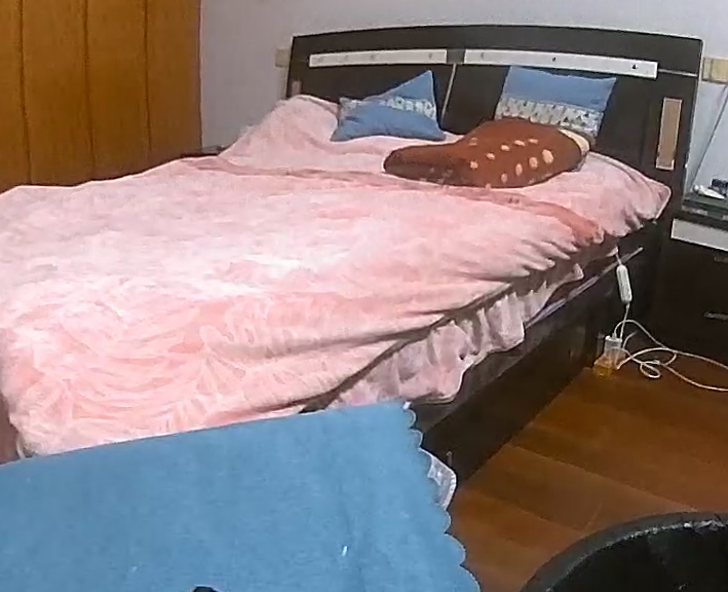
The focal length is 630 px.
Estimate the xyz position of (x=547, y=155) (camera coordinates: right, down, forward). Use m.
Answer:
(0.538, -0.438, 1.827)

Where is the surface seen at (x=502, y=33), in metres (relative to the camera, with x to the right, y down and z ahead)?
(0.498, -1.060, 2.317)

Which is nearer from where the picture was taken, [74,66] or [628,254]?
[628,254]

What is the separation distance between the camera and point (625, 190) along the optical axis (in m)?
1.848

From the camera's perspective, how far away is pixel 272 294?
0.945 m

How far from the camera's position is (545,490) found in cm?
124.9

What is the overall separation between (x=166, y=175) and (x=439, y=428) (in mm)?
1424

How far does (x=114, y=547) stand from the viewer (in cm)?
45.7

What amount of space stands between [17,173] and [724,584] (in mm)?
3375

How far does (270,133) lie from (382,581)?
2.436m

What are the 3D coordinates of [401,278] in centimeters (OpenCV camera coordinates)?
(6.4, -3.1, 108.0)

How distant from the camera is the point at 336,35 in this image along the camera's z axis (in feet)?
9.385

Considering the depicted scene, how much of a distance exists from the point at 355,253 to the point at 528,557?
63.9 centimetres

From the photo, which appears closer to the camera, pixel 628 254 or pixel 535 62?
pixel 628 254

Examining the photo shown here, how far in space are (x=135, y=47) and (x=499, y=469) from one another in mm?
3101

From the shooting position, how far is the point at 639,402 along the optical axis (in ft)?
5.132

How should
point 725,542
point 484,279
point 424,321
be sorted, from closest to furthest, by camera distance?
1. point 725,542
2. point 424,321
3. point 484,279

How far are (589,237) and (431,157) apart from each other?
0.543 metres

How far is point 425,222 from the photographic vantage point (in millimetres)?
1288

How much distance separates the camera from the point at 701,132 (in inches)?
76.65

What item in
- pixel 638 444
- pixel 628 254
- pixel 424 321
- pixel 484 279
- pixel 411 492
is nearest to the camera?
pixel 411 492

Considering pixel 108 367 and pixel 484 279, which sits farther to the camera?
pixel 484 279

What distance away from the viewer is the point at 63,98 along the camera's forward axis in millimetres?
2981
